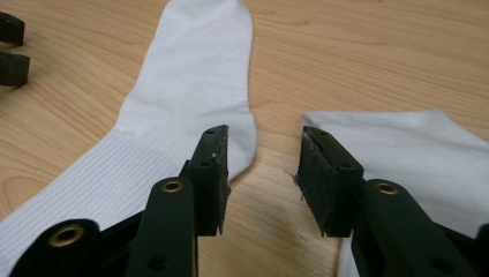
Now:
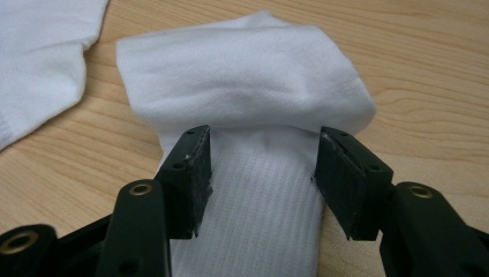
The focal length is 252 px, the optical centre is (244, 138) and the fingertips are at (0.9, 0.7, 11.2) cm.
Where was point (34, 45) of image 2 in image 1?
[200, 110]
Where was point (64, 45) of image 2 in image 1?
[230, 112]
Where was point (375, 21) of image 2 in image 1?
out of view
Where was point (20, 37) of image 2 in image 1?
[185, 100]
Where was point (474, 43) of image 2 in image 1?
out of view
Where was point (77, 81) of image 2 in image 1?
[249, 148]
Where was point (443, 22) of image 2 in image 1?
out of view
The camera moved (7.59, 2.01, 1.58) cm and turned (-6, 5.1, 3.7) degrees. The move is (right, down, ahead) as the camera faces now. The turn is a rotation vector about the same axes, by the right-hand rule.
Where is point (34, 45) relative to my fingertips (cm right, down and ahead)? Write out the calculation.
Match in image 1: (200, 110)
Lens distortion: small
Without the rotation = (200, 110) rotated by (6, -5.1, -3.7) degrees = (173, 86)
Disparity in x = 173 - 34 = 139 px
Pixels from centre = 173 - 244 = -71 px
Depth = (focal length * move right - pixels from centre * move ahead) / disparity = (252 * 7.59 - (-71) * 1.58) / 139 = (1912.68 - (-112.18)) / 139 = 2024.86 / 139 = 14.6 cm
Right of the camera = (x - centre x) * depth / focal length = (34 - 244) * 14.6 / 252 = -12.2 cm
Down from the camera = (y - centre y) * depth / focal length = (45 - 138) * 14.6 / 252 = -5.4 cm
Offset = (right, down, depth) - fingertips = (-12.2, -5.4, 14.6) - (0.9, 0.7, 11.2) = (-13.1, -6.1, 3.4) cm
Between the fingers? no
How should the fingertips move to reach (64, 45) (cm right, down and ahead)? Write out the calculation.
Match in image 1: (230, 112)
Lens distortion: small
Without the rotation = (230, 112) rotated by (6, -5.1, -3.7) degrees = (204, 86)
Disparity in x = 204 - 64 = 140 px
Pixels from centre = 204 - 244 = -40 px
Depth = (focal length * move right - pixels from centre * move ahead) / disparity = (252 * 7.59 - (-40) * 1.58) / 140 = (1912.68 - (-63.2)) / 140 = 1975.88 / 140 = 14.1 cm
Right of the camera: about -10.2 cm
Down from the camera: about -5.3 cm
Offset = (right, down, depth) - fingertips = (-10.2, -5.3, 14.1) - (0.9, 0.7, 11.2) = (-11.1, -6.0, 2.9) cm
Between the fingers? no
